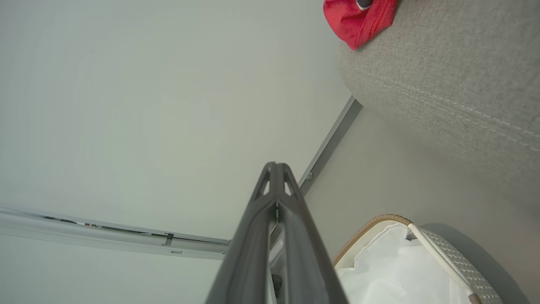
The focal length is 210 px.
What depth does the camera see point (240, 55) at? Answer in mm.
568mm
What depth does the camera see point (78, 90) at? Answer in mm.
531mm
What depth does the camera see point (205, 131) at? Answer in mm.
660mm
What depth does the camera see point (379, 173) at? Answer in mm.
586mm
